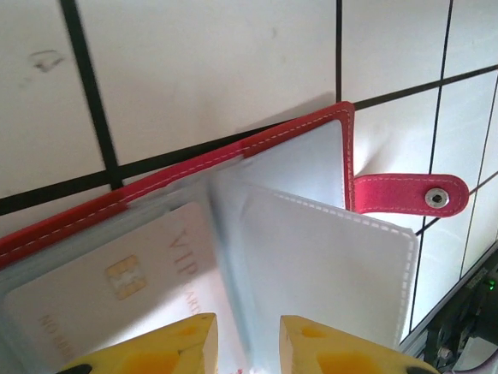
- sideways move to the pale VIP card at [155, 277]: 0.028 meters to the left
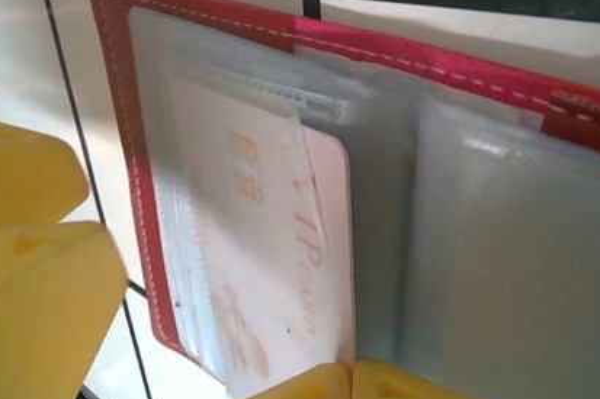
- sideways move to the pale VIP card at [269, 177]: 0.014 meters to the left
